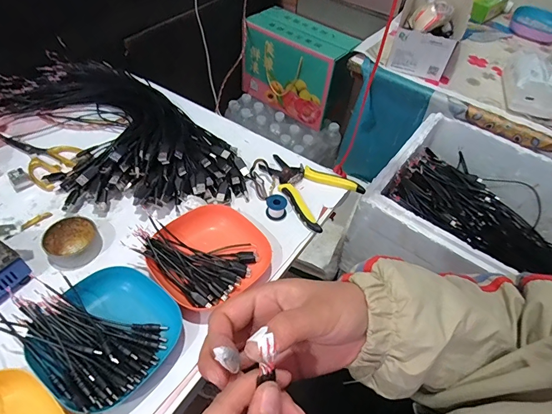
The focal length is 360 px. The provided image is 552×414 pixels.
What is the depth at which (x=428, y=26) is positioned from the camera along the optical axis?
81.6cm

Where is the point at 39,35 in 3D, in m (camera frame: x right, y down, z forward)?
(-0.429, -0.311, 0.661)

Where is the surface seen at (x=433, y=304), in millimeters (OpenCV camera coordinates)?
(121, 75, 278)

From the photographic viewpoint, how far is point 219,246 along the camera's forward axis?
0.491 meters

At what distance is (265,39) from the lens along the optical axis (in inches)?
40.83

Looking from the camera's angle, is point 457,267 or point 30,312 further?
point 457,267

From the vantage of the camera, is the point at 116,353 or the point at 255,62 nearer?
the point at 116,353

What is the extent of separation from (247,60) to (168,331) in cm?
92.2

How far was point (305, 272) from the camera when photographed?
0.814 metres

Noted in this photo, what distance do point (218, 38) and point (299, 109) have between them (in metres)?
0.310

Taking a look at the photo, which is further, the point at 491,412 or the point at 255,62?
the point at 255,62

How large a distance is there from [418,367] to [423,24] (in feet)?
2.629

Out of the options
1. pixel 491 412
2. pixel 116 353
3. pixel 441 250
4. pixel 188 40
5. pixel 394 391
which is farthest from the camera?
pixel 188 40

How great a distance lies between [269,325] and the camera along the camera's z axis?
9.14 inches

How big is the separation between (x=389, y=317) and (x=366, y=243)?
0.392 metres

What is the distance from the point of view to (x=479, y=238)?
60.0 centimetres

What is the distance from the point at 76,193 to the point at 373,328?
443 millimetres

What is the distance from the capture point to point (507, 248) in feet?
1.930

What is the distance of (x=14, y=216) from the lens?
1.673ft

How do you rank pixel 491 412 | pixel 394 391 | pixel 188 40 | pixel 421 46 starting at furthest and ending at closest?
pixel 188 40 > pixel 421 46 > pixel 394 391 > pixel 491 412

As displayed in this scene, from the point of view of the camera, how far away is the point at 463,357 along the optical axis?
11.96 inches

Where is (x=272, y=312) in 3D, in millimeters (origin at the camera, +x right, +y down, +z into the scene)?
(-2, 76, 264)

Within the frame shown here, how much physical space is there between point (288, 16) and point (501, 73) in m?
0.606
